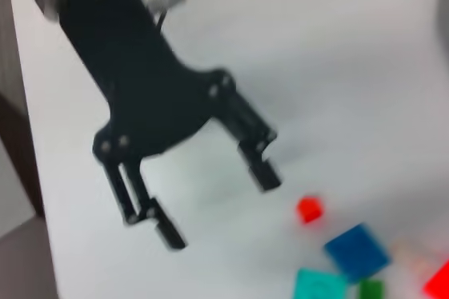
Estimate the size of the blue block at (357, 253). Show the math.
Real span ~ 3.2 cm
Opposite edges: (343, 233), (371, 274)
Span in pixels = sqrt((371 - 343)**2 + (274 - 233)**2) = 50 px
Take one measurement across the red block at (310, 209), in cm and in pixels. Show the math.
Real span ~ 1.7 cm
Opposite edges: (304, 197), (315, 218)
Span in pixels = sqrt((315 - 304)**2 + (218 - 197)**2) = 24 px
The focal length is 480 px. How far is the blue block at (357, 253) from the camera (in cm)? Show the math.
Depth = focal length * real span / span in pixels = 480 * 3.2 / 50 = 30.7 cm
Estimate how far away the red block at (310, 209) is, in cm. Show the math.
Depth = focal length * real span / span in pixels = 480 * 1.7 / 24 = 34.0 cm
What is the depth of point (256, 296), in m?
0.339
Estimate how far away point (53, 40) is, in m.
0.505
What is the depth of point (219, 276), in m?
0.352
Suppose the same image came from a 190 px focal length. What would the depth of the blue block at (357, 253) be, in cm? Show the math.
Depth = focal length * real span / span in pixels = 190 * 3.2 / 50 = 12.2 cm
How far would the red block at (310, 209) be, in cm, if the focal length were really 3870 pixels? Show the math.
Depth = focal length * real span / span in pixels = 3870 * 1.7 / 24 = 274.1 cm
